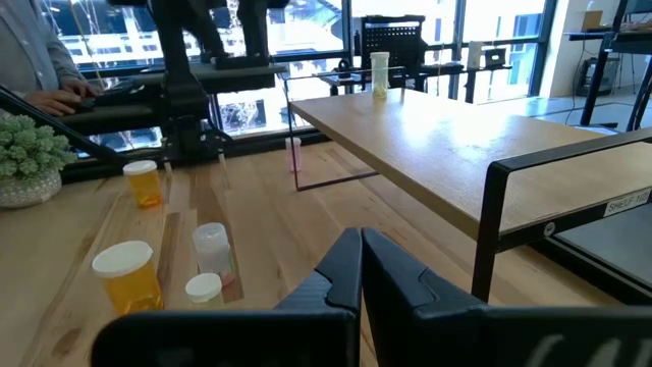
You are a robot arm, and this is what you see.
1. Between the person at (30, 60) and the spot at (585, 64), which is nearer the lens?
person at (30, 60)
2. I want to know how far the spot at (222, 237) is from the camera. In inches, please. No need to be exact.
13
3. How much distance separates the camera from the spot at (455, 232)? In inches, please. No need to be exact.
16
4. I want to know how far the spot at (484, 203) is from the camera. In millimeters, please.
152
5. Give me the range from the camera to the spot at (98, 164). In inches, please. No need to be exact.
26
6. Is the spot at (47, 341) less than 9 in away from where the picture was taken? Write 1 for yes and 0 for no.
0
